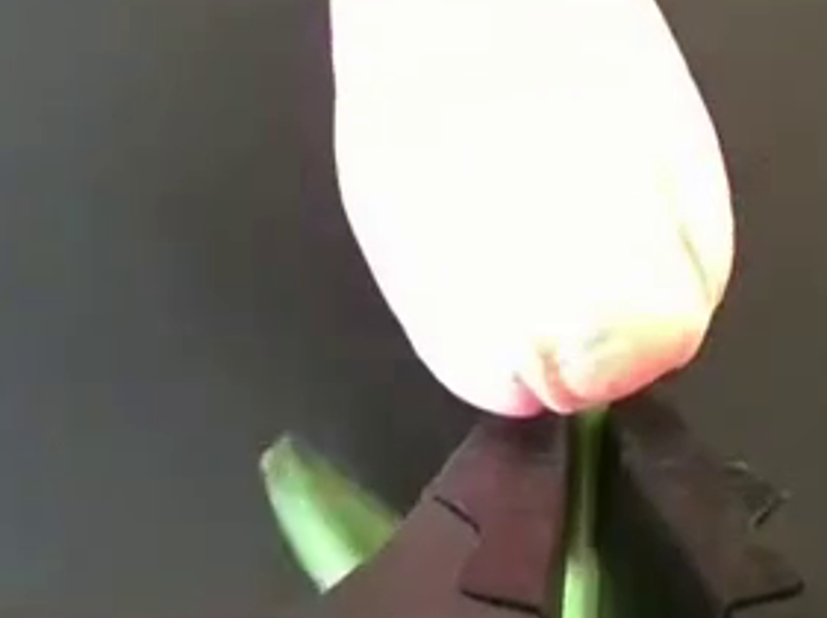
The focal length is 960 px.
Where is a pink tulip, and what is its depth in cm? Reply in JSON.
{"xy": [531, 163], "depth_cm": 8.9}
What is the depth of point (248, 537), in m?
0.133
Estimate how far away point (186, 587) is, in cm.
13.3
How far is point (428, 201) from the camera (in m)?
0.090
